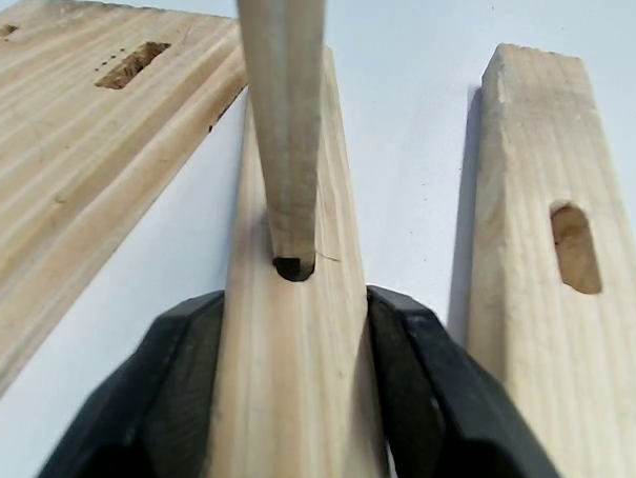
- What depth does the camera see the spot at pixel (622, 447) at? Don't use digits.
- seventy-two millimetres
- What depth does the camera see the crossbar at pixel (283, 111) at? Don't use digits.
- fifty-five millimetres
- What depth does the camera see the leg at pixel (290, 436) at? Don't use digits.
- seventy millimetres
- What depth does the camera see the spot at pixel (3, 313) at? Don't use digits.
- ninety-one millimetres
- What depth does the camera see the spot at pixel (337, 418) at? Don't use digits.
- seventy-three millimetres
- What depth does the camera see the spot at pixel (101, 25) at? Don't use digits.
- one hundred eighty-four millimetres
- Verify: the spot at pixel (334, 370) has smaller depth from the camera than the spot at pixel (36, 275).
- yes
